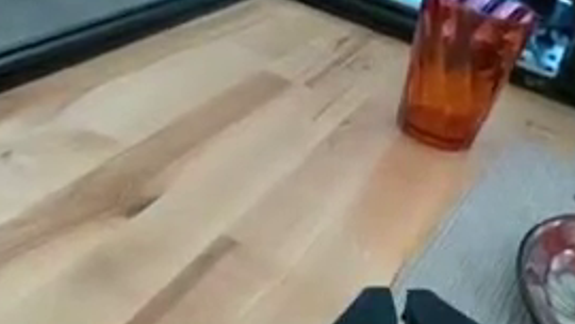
For the log: distance between the surface at (365, 244) and the surface at (252, 105)? No need to be exact. Write numbers in words. Six inches
how much further back is the surface at (20, 5) compared to the surface at (239, 231)
No need to be exact. Write numbers in words. Seventy-seven inches
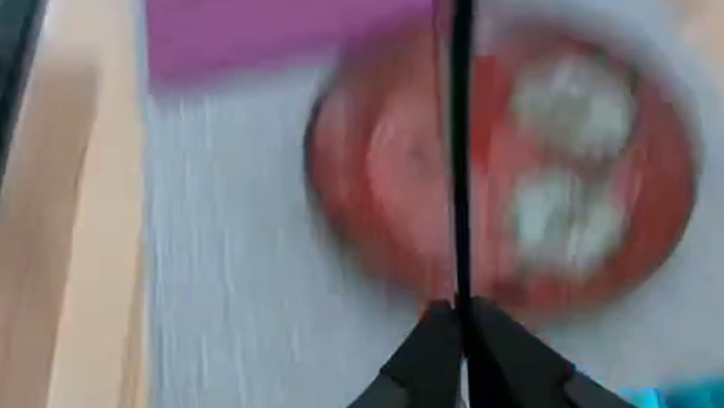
For the log: distance between the surface at (165, 94) and the surface at (4, 155)? No need to be exact. Write numbers in words. Four inches
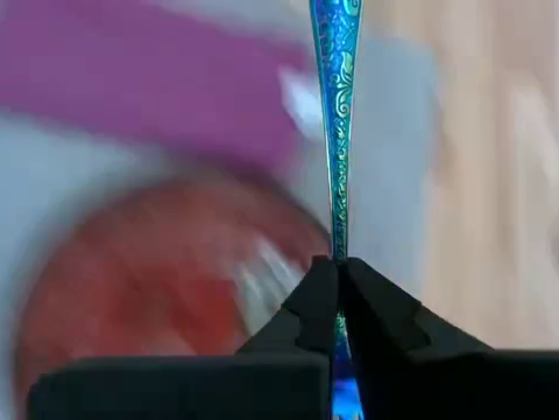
For the log: distance between the surface at (328, 51) and the surface at (547, 176)? No need to be exact. Write numbers in words. Fourteen inches
